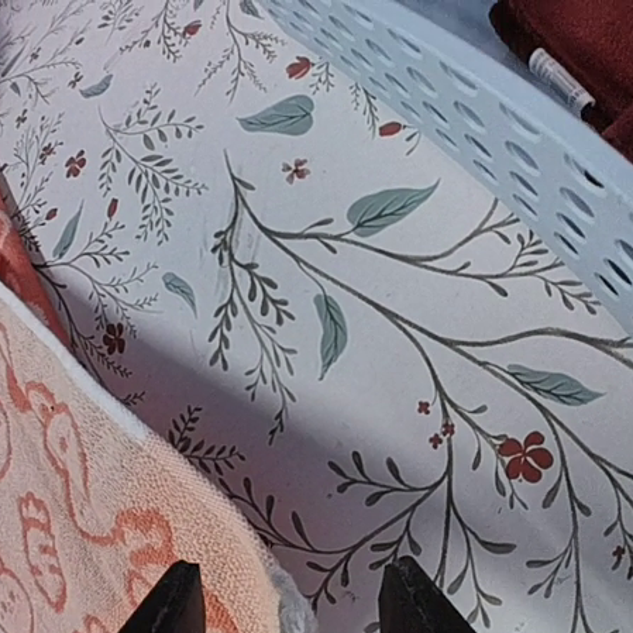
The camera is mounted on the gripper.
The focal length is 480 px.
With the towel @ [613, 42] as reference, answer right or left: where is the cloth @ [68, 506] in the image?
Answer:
left
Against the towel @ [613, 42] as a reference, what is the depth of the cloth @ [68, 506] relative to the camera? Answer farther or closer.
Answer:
farther
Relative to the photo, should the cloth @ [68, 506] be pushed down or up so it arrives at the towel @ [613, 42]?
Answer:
up
